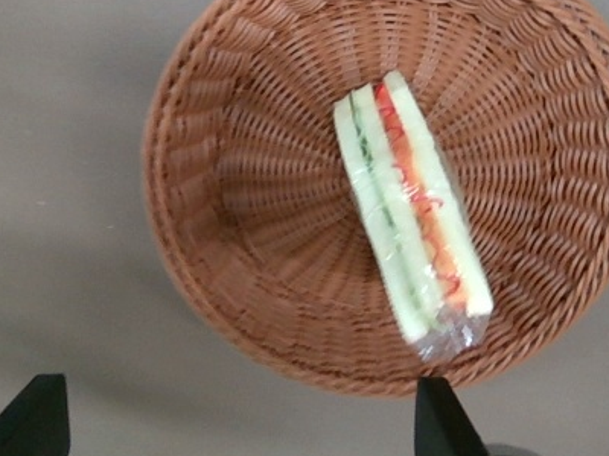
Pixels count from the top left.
**Give me the depth of pixel (x=148, y=310).**
It's roughly 46 cm from the lens.

**depth of pixel (x=105, y=126)**
Maybe 40 cm.

**depth from camera for pixel (x=153, y=163)**
The depth is 35 cm.

**how far between pixel (x=306, y=120) and pixel (x=248, y=31)**
The distance is about 7 cm.

**Work out how far pixel (x=306, y=120) is from the camera's viewpoint.**
Looks like 38 cm.

**does pixel (x=248, y=31) exceed 20 cm in distance from the camera**
yep

**Need depth of pixel (x=454, y=119) from the camera.**
Approximately 37 cm.

**What's the range from the camera to pixel (x=328, y=8)?**
Estimated at 36 cm.

